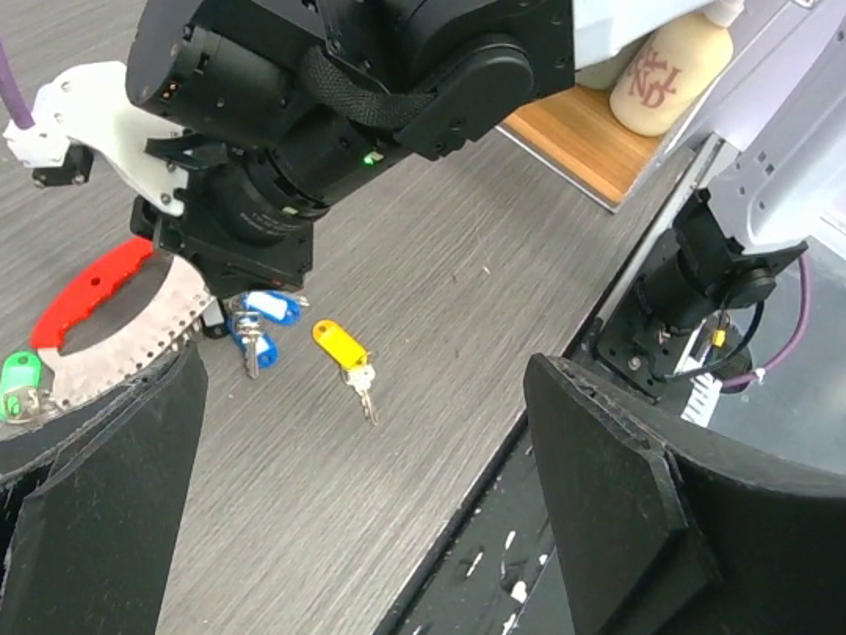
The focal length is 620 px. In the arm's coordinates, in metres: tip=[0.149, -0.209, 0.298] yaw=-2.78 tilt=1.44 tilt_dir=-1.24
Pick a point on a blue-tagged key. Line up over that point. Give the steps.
Blue-tagged key: pixel (274, 304)
Where the gripper would land: (256, 557)
Offset right in the image ~ -0.005 m, after correcting for the viewing angle (in raw pixels, the point is right of the landing spot)
Offset up in the image ~ 0.167 m
Image right, in the arm's axes = (cos(yaw), sin(yaw)) = (cos(-2.78), sin(-2.78)) = (-0.935, -0.354)
Image up, in the arm's axes = (-sin(yaw), cos(yaw)) = (0.354, -0.935)
Move = offset right * image right + offset up * image up = -0.005 * (-0.935, -0.354) + 0.167 * (0.354, -0.935) = (0.064, -0.154) m
Target = tip + move = (0.149, -0.209) + (0.064, -0.154) = (0.213, -0.363) m
Length of the move = sqrt(0.064**2 + (-0.154)**2) = 0.167 m
Lined up before moving (within 0.02 m)? 0.167 >= 0.02, so no
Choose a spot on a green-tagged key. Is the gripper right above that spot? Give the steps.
Green-tagged key: pixel (24, 367)
Where the gripper would land: (256, 557)
Offset right in the image ~ -0.163 m
Offset up in the image ~ 0.110 m
Image right, in the arm's axes = (cos(yaw), sin(yaw)) = (cos(-2.78), sin(-2.78)) = (-0.935, -0.354)
Image up, in the arm's axes = (-sin(yaw), cos(yaw)) = (0.354, -0.935)
Move = offset right * image right + offset up * image up = -0.163 * (-0.935, -0.354) + 0.110 * (0.354, -0.935) = (0.191, -0.045) m
Target = tip + move = (0.149, -0.209) + (0.191, -0.045) = (0.340, -0.254) m
Length of the move = sqrt(0.191**2 + (-0.045)**2) = 0.196 m
Lined up (within 0.02 m)? 0.196 >= 0.02, so no
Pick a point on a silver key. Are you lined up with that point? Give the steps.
Silver key: pixel (246, 320)
Where the gripper would land: (256, 557)
Offset right in the image ~ -0.024 m
Offset up in the image ~ 0.161 m
Image right, in the arm's axes = (cos(yaw), sin(yaw)) = (cos(-2.78), sin(-2.78)) = (-0.935, -0.354)
Image up, in the arm's axes = (-sin(yaw), cos(yaw)) = (0.354, -0.935)
Move = offset right * image right + offset up * image up = -0.024 * (-0.935, -0.354) + 0.161 * (0.354, -0.935) = (0.079, -0.142) m
Target = tip + move = (0.149, -0.209) + (0.079, -0.142) = (0.228, -0.351) m
Length of the move = sqrt(0.079**2 + (-0.142)**2) = 0.162 m
Lined up (within 0.02 m)? 0.162 >= 0.02, so no
